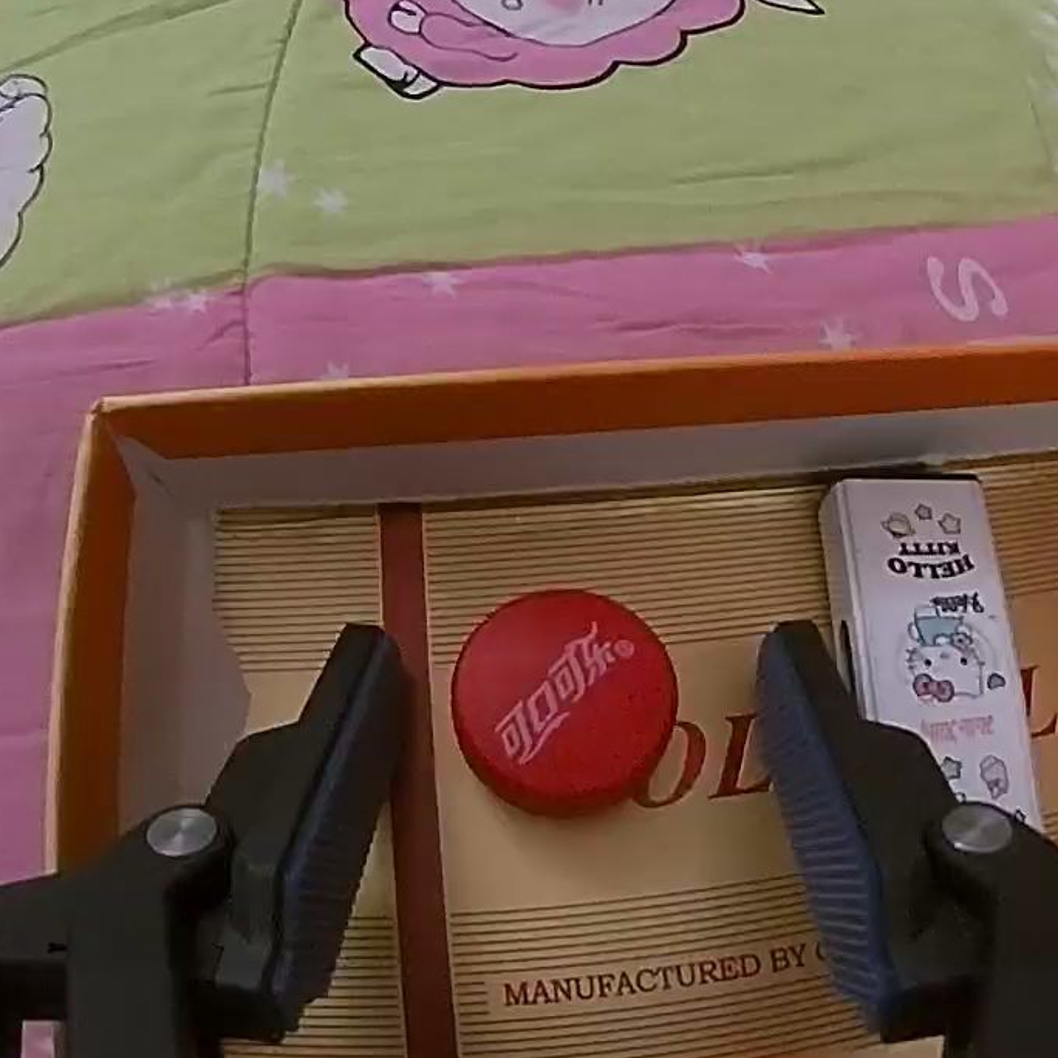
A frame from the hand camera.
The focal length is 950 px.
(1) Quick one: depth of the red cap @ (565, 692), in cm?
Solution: 11.5 centimeters
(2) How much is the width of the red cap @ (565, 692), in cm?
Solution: 2.8 centimeters
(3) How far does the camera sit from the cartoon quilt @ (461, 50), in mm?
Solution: 200 millimeters
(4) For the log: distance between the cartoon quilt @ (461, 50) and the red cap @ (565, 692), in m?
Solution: 0.145 meters
